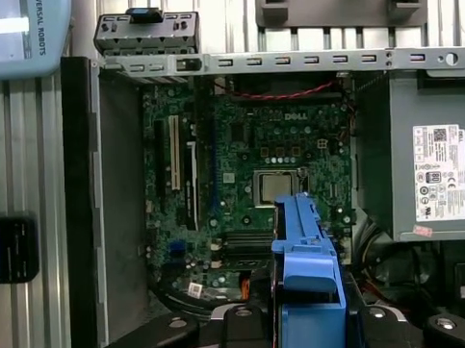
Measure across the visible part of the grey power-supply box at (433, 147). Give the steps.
Real size ≈ 13.2 cm
Edges: (430, 76), (437, 240)
Size in the image = √((437 - 430)² + (240 - 76)²) = 164 px
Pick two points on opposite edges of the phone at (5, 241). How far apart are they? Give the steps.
Real size ≈ 8.1 cm
Edges: (5, 215), (5, 283)
Size in the image = 283 - 215 = 68 px
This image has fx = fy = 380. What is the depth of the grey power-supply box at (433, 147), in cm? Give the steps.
Distance = focal length · real size / size in the image = 380 · 13.2 / 164 = 30.6 cm
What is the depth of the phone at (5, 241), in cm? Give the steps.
Distance = focal length · real size / size in the image = 380 · 8.1 / 68 = 45.3 cm
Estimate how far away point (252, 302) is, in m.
0.121
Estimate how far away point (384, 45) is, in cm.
46.1
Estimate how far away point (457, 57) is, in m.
0.291
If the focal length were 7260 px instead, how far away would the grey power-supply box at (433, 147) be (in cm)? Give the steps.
Distance = focal length · real size / size in the image = 7260 · 13.2 / 164 = 584.3 cm
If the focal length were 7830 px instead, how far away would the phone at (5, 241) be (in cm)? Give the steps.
Distance = focal length · real size / size in the image = 7830 · 8.1 / 68 = 932.7 cm
